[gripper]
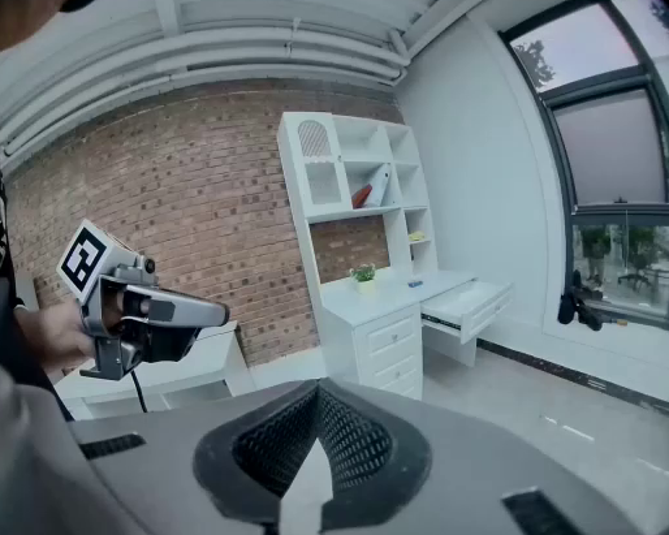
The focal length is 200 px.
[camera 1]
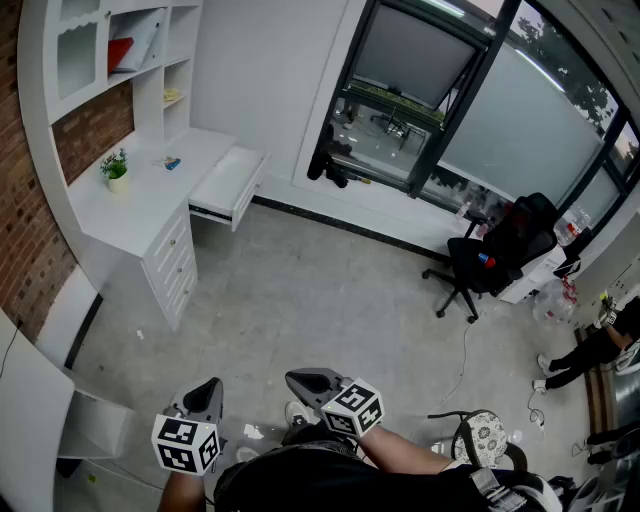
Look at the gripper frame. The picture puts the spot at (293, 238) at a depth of 1366 mm.
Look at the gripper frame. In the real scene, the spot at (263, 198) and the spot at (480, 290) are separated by 1551 mm, point to point.
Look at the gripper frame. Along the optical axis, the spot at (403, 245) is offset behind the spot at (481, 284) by 284 mm.
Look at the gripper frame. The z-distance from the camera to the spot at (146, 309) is 138 mm.
